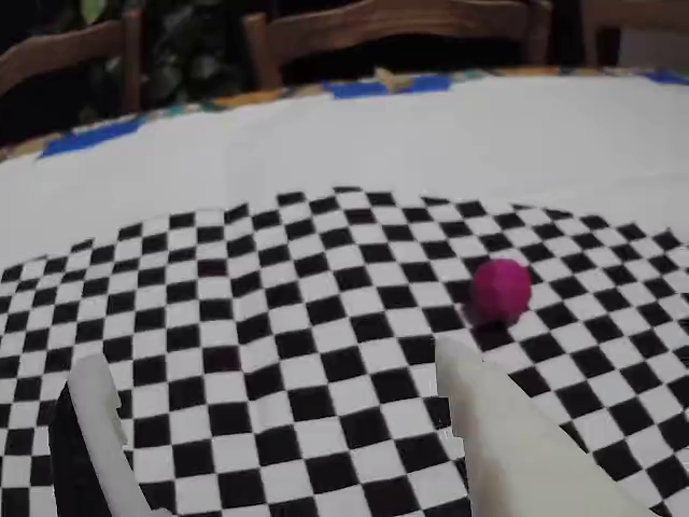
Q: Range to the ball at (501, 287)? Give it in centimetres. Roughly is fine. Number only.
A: 30
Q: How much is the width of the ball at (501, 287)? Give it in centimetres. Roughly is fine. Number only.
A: 3
